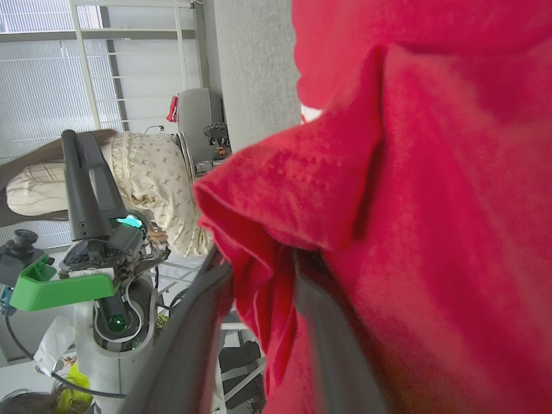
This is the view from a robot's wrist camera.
Estimate the distance between the camera and the spot at pixel column 26, row 248.
[1] 45 centimeters
[2] 6 centimeters
[3] 12 centimeters
[4] 23 centimeters
4

For the spot at pixel column 292, row 49 and the spot at pixel column 23, row 270, whose distance to the camera is larger?
[1] the spot at pixel column 23, row 270
[2] the spot at pixel column 292, row 49
1

From where this photo was taken, how far away is the spot at pixel column 39, row 267?
[1] 22 centimeters
[2] 11 centimeters
[3] 45 centimeters
[4] 93 centimeters
1

Camera-to-spot at pixel column 41, row 279 range?
[1] 33 centimeters
[2] 13 centimeters
[3] 21 centimeters
[4] 54 centimeters
3

Distance of the spot at pixel column 115, row 265 from camera < 30 centimeters?
[1] No
[2] Yes
2

